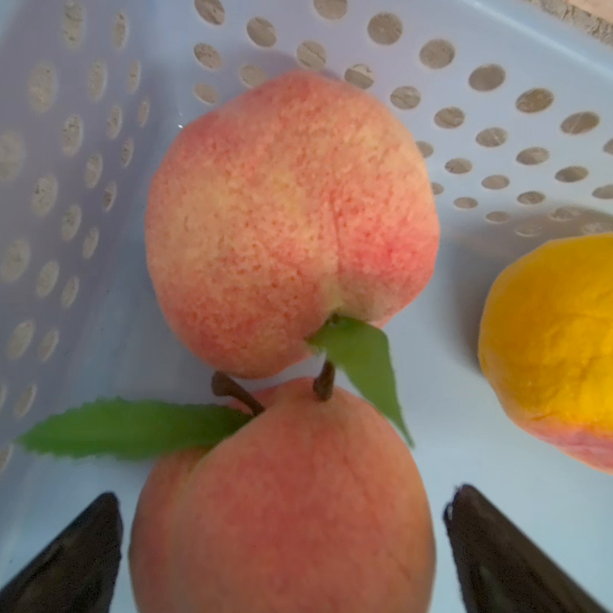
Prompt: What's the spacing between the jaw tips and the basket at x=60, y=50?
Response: Close to 0.107 m.

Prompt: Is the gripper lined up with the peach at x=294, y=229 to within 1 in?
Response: No.

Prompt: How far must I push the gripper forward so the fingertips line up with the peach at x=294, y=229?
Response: The peach at x=294, y=229 is 0.010 m ahead.

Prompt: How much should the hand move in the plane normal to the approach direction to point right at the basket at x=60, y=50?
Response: It's 0.046 m left and 0.094 m up.

